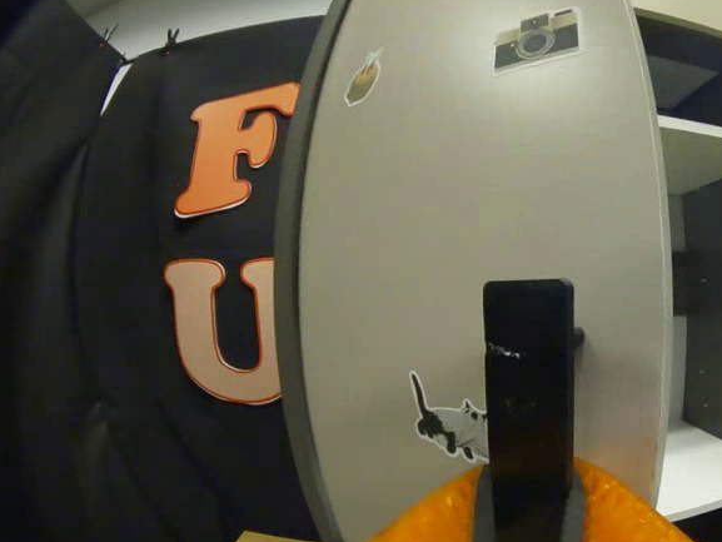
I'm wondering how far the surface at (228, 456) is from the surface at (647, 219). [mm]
748 mm.

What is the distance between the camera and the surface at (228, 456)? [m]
0.637 m.

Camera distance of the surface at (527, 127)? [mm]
139 mm.

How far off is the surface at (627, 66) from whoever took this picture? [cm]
11.5 cm.

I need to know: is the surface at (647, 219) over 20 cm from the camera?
No.

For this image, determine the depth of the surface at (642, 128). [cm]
11.3 cm.

